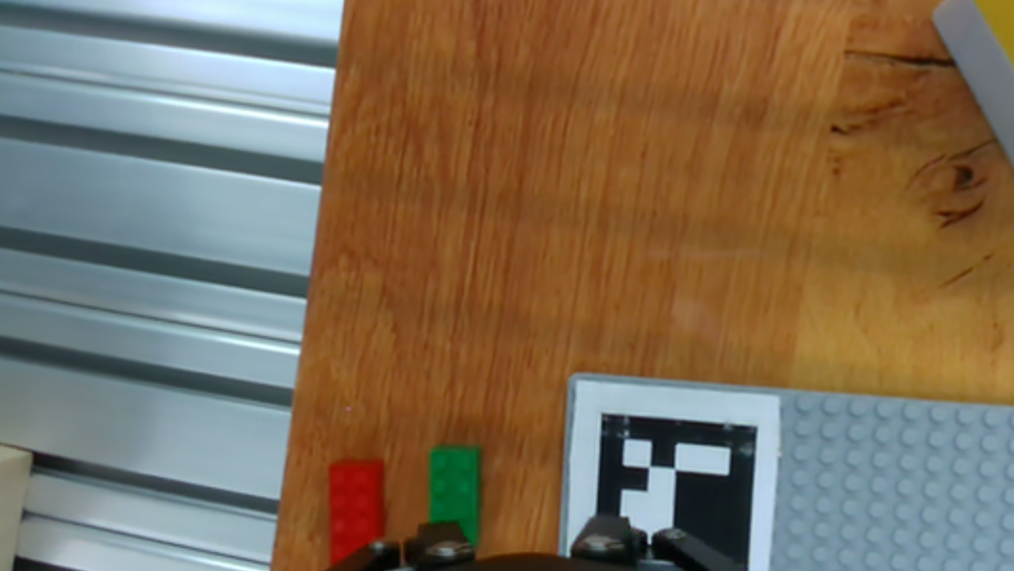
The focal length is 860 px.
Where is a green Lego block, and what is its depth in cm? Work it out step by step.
Position in the image: (455, 459)
Opposite edges: (430, 494), (478, 494)
Apparent size = 478 - 430 = 48 px
Actual size ≈ 1.6 cm
Distance from the camera = focal length · actual size / apparent size = 860 · 1.6 / 48 = 28.7 cm
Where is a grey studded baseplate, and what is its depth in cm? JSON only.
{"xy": [955, 503], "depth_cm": 27.3}
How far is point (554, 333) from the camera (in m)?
0.288
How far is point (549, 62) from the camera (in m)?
0.283
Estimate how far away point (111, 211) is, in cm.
30.7
